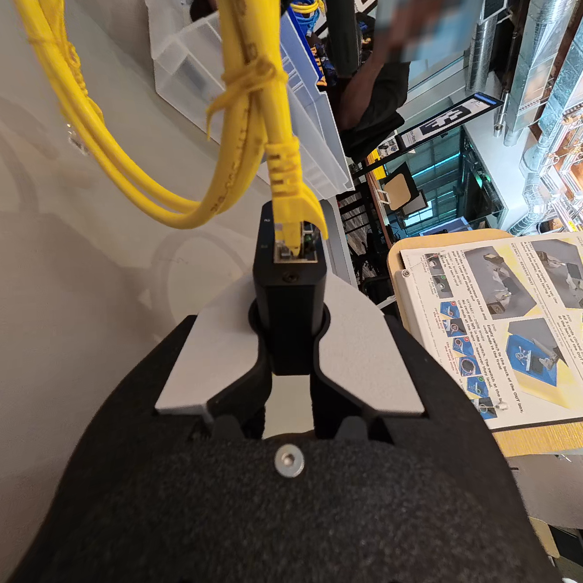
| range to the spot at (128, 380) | 6.8 centimeters |
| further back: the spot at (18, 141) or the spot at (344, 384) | The spot at (18, 141) |
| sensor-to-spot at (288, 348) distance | 8.8 centimeters |
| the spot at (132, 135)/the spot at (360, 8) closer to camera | The spot at (132, 135) |
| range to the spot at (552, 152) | 345.2 centimeters |
